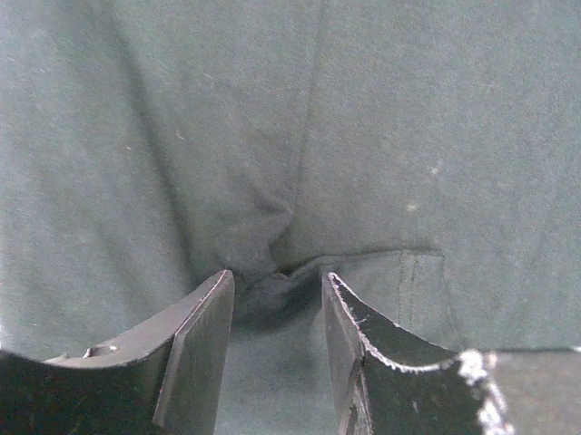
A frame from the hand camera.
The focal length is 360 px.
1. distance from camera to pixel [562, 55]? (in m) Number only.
0.155
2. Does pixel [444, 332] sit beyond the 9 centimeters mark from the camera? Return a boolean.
true
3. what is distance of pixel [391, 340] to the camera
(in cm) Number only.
7.8
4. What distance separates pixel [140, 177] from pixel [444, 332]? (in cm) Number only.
16.3
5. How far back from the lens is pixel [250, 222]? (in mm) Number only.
157
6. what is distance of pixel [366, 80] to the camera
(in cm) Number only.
15.2
